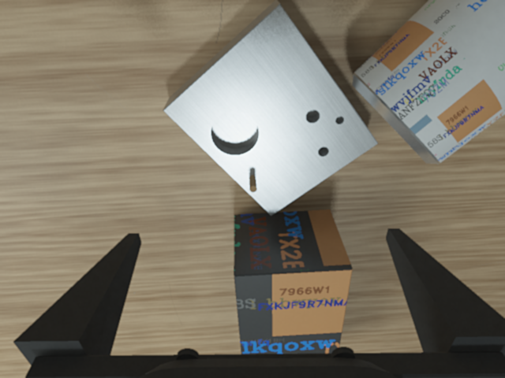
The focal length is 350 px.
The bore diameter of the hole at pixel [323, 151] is 7 millimeters.
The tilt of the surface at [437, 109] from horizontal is 16 deg.
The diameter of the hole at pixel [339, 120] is 5 millimeters.
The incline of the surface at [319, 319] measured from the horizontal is 0 deg.
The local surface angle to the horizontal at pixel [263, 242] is 90 deg.
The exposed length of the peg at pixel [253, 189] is 13 millimeters.
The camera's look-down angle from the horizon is 57 deg.
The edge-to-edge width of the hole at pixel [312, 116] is 8 millimeters.
